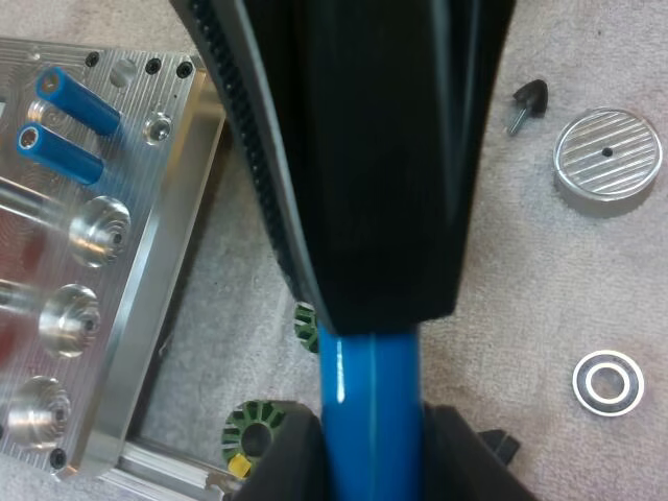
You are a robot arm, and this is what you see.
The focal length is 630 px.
Input: At what distance from the camera does point (62,95) appear? Answer in a sentence.
Output: The depth of point (62,95) is 32.8 cm.
Input: At what distance from the camera does point (14,310) appear? Answer in a sentence.
Output: The depth of point (14,310) is 35.9 cm.
Input: At what distance from the camera does the blue cylinder at (371,402) appear? Answer in a sentence.
Output: The depth of the blue cylinder at (371,402) is 8.6 cm.
